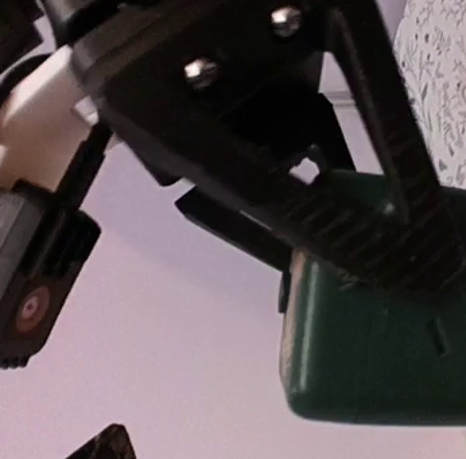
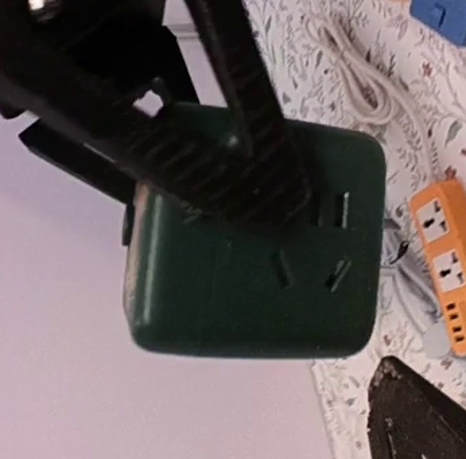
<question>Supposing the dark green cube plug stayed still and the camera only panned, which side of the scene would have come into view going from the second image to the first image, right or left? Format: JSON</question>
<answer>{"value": "left"}</answer>
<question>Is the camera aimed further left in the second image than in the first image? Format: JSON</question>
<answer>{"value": "no"}</answer>
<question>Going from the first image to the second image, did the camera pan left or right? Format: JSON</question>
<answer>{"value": "right"}</answer>
